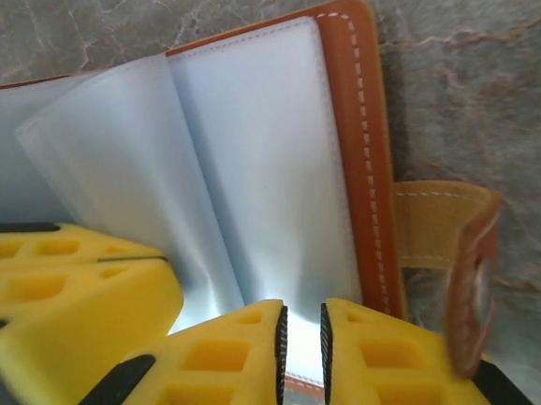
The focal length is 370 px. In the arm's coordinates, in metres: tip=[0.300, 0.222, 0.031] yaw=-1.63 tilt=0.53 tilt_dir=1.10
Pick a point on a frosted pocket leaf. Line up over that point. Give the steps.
Frosted pocket leaf: pixel (271, 162)
Spot straight below the gripper: (314, 303)
Error right in the image ≈ -0.011 m
Error up in the image ≈ 0.038 m
Image right, in the arm's axes = (cos(yaw), sin(yaw)) = (cos(-1.63), sin(-1.63)) = (-0.059, -0.998)
Image up, in the arm's axes = (-sin(yaw), cos(yaw)) = (0.998, -0.059)
Move = error right · image right + error up · image up = -0.011 · (-0.059, -0.998) + 0.038 · (0.998, -0.059) = (0.039, 0.009) m
New position = tip + move = (0.300, 0.222) + (0.039, 0.009) = (0.339, 0.231) m
Distance to move = √(0.039² + 0.009²) = 0.040 m
Already lined up (within 0.02 m)? 0.040 ≥ 0.02, so no
